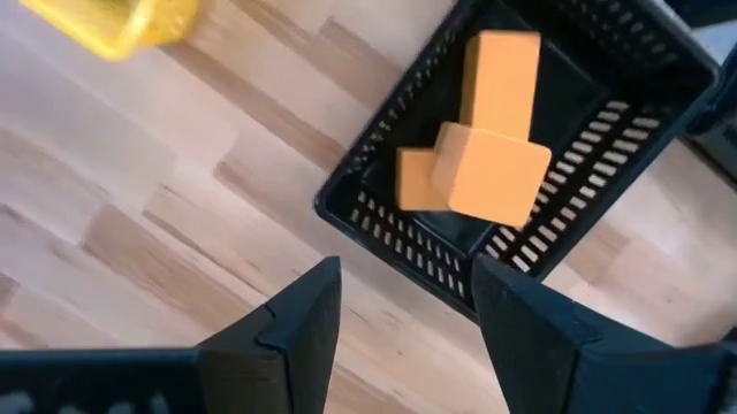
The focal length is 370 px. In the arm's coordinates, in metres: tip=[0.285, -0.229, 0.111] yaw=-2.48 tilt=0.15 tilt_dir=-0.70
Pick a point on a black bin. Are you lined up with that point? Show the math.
Black bin: pixel (565, 176)
Going straight down, the gripper lands at: (401, 206)
Error right in the image ≈ 0.090 m
Error up in the image ≈ 0.016 m
Image right, in the arm's axes = (cos(yaw), sin(yaw)) = (cos(-2.48), sin(-2.48)) = (-0.789, -0.614)
Image up, in the arm's axes = (-sin(yaw), cos(yaw)) = (0.614, -0.789)
Move = error right · image right + error up · image up = 0.090 · (-0.789, -0.614) + 0.016 · (0.614, -0.789) = (-0.061, -0.068) m
Goal = tip + move = (0.285, -0.229) + (-0.061, -0.068) = (0.224, -0.297) m
Length of the move = √((-0.061)² + (-0.068)²) = 0.091 m
Lined up (within 0.02 m)? 0.091 ≥ 0.02, so no
